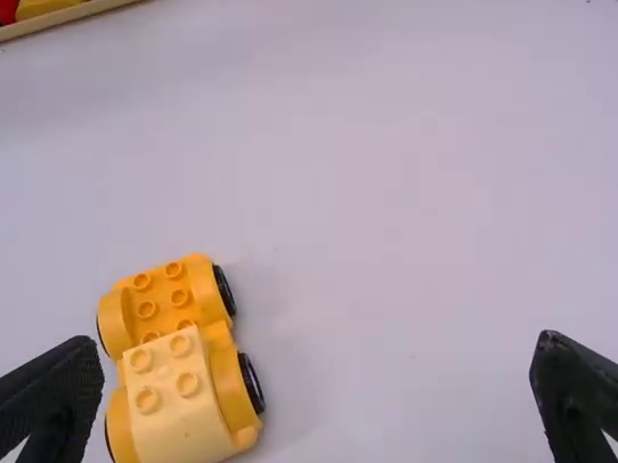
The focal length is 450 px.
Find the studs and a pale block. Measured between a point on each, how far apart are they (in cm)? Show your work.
Studs: at (181, 344), depth ≈ 18.2 cm
Pale block: at (175, 407), depth ≈ 16.8 cm
Difference in the image plane ≈ 1.9 cm
Depth difference = 18.2 - 16.8 = 1.4 cm
Total distance = √(difference in the image plane² + depth difference²) = √(1.9² + 1.4²) = 2.4 cm
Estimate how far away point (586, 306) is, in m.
0.217
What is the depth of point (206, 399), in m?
0.169
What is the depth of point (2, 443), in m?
0.067
